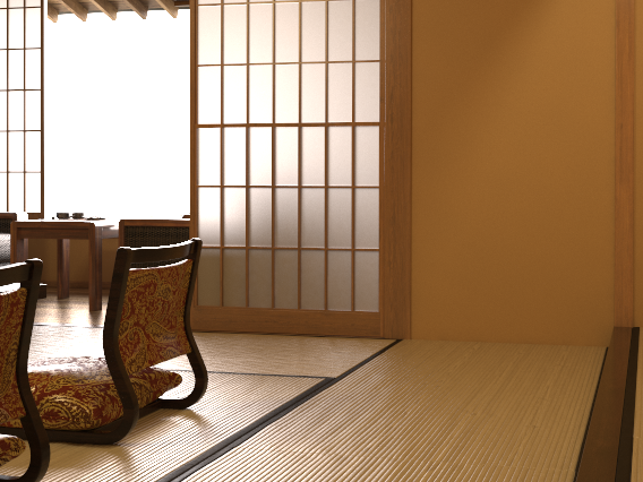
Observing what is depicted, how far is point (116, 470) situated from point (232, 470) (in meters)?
0.29

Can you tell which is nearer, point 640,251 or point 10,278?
point 10,278

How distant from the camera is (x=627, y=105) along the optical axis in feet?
14.0

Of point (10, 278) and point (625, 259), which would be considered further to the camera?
point (625, 259)

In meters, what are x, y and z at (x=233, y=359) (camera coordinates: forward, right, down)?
(4.18, -0.35, 0.48)

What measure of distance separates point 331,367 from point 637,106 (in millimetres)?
1745

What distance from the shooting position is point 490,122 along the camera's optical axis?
447cm

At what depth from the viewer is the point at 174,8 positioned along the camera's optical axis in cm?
862

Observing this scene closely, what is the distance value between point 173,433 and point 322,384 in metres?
0.81

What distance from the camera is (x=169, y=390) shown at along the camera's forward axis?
11.7ft

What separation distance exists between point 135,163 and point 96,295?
8155mm

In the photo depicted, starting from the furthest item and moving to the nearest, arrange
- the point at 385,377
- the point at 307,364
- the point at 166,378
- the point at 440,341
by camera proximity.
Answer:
the point at 440,341, the point at 307,364, the point at 385,377, the point at 166,378

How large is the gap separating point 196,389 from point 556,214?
76.2 inches

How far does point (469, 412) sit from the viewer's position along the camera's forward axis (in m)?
3.17

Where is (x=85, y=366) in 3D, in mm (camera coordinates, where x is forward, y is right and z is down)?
(3173, -717, 380)

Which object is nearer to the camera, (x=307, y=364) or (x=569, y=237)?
(x=307, y=364)

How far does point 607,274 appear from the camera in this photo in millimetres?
4350

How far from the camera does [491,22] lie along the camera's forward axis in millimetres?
4448

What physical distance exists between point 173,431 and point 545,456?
3.53 ft

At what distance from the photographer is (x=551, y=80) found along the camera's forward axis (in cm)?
438

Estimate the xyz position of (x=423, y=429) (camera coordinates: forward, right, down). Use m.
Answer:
(2.96, 0.30, 0.55)

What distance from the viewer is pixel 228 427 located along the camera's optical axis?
3.04 m

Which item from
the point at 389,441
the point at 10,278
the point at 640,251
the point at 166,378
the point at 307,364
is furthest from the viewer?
the point at 640,251
